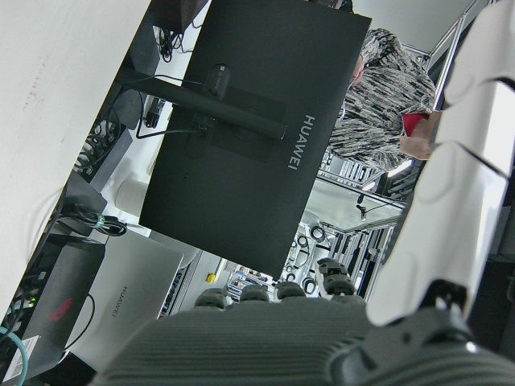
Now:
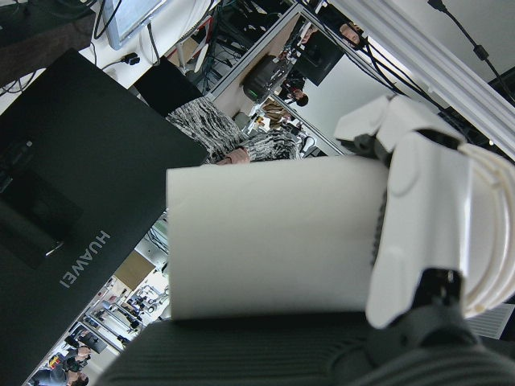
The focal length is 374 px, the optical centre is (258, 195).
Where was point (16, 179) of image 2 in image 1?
[224, 99]
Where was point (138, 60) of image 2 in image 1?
out of view
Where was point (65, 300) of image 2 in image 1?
[297, 179]
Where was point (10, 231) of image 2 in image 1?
[247, 128]
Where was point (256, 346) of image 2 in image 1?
on the gripper
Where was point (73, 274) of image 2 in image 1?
[296, 157]
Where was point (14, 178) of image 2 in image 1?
[223, 99]
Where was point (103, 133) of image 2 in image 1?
[277, 36]
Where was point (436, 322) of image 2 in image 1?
on the gripper
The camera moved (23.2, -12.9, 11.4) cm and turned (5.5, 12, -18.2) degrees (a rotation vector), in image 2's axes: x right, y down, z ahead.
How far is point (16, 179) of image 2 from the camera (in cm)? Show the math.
In image 1: (224, 99)
Lens distortion: small
Corrected for the turn = (224, 99) rotated by (-5.5, -12, 18.2) degrees = (172, 115)
Disparity in x = 172 - 16 = 156 px
Pixels from centre = 172 - 258 = -86 px
Depth = (focal length * move right - pixels from centre * move ahead) / disparity = (374 * 23.2 - (-86) * 11.4) / 156 = (8676.8 - (-980.4)) / 156 = 9657.2 / 156 = 61.9 cm
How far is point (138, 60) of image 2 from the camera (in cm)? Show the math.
In image 1: out of view, so can't triangulate
Depth by eye ≈ 108.0 cm
